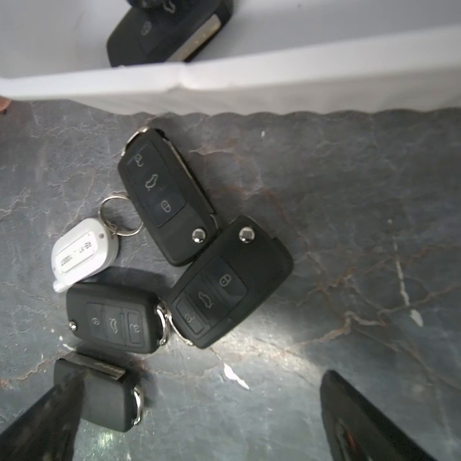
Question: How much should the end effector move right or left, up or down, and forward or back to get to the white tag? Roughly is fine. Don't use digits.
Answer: Seven centimetres to the left, one centimetre up, seven centimetres forward

